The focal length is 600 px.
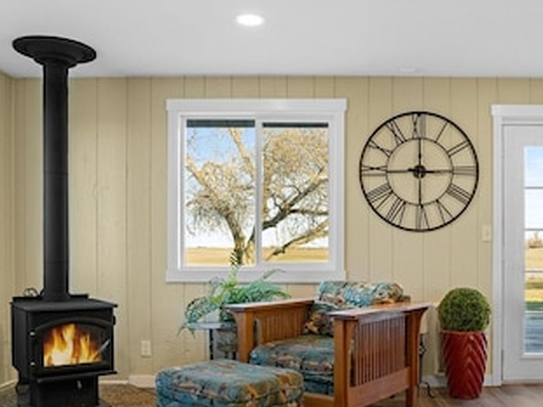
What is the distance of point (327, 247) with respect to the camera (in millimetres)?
4552

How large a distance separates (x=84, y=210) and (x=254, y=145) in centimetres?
137

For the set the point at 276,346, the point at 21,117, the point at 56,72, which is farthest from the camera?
the point at 21,117

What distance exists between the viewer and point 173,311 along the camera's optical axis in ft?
15.1

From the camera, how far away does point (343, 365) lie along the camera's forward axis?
3.12m

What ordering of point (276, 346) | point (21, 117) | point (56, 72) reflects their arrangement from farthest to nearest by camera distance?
point (21, 117)
point (56, 72)
point (276, 346)

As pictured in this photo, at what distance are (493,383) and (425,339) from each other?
638 millimetres

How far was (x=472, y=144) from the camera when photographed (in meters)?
4.46

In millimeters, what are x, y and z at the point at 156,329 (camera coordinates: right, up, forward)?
(-859, -966, 4620)

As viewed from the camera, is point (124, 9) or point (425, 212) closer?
point (124, 9)

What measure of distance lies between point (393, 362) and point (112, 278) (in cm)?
226

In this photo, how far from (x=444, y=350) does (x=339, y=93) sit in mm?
2066

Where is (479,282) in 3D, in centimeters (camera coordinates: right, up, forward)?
(159, -60, 437)

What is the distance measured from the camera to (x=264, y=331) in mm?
3567

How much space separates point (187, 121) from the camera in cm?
479

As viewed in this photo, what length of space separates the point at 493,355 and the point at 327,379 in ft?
5.96

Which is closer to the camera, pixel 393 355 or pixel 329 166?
pixel 393 355

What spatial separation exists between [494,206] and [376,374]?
1.77 m

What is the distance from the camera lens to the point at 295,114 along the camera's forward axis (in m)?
4.61

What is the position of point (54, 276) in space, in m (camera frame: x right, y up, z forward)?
(-1.36, -0.48, 3.98)

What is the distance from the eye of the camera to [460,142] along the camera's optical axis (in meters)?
4.47

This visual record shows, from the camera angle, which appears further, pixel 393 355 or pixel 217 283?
pixel 217 283

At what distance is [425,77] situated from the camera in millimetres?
4541
